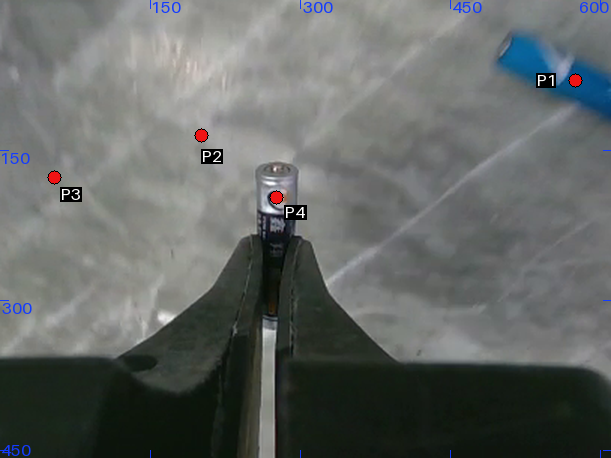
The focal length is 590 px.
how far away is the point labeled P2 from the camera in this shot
Around 18.2 cm.
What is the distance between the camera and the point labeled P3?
19.5 cm, roughly.
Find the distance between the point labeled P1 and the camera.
It's about 15.3 cm away.
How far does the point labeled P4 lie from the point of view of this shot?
About 13.7 cm.
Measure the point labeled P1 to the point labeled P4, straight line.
Around 8.5 cm, point to point.
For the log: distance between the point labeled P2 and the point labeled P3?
About 5.5 cm.
